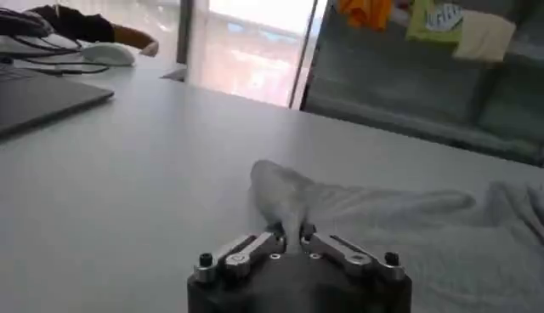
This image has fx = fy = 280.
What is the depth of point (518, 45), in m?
1.04
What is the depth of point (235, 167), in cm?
31.6
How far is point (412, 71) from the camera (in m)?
1.43
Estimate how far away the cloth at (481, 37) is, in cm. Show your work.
True span ≈ 18.2 cm
Edge pixels: (461, 33), (508, 44)
Apparent span = sqrt((508 - 461)^2 + (44 - 33)^2) = 48 px
Depth = focal length * true span / apparent span = 280 * 18.2 / 48 = 106.2 cm
